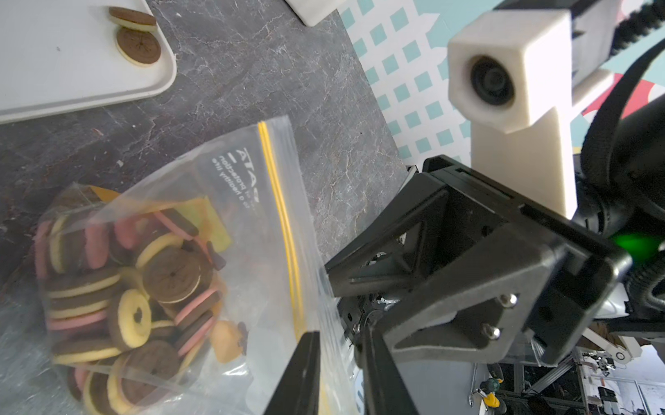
### How much farther from the camera is the spot at pixel <372, 160> than the spot at pixel <195, 113>?
Estimated 240 mm.

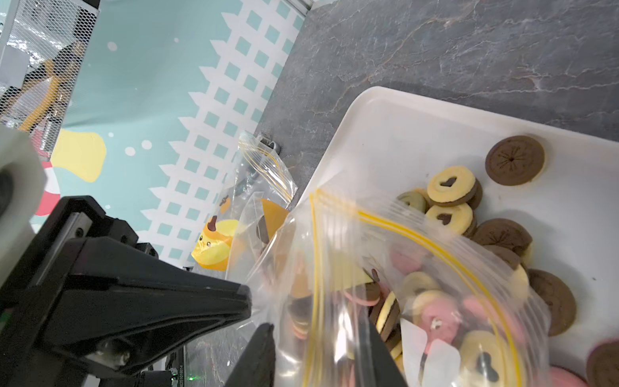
### How much farther from the camera is the spot at pixel <268, 173> than the spot at pixel <425, 158>?
Estimated 186 mm.

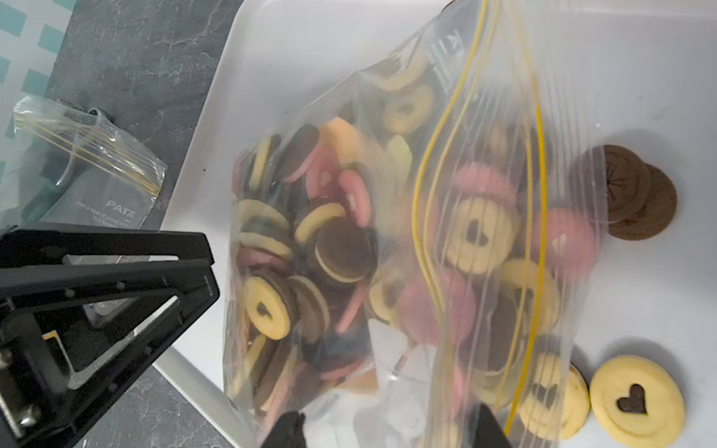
### How much farther from the camera is the spot at pixel <169, 271> than the spot at pixel <273, 440>?
Estimated 90 mm.

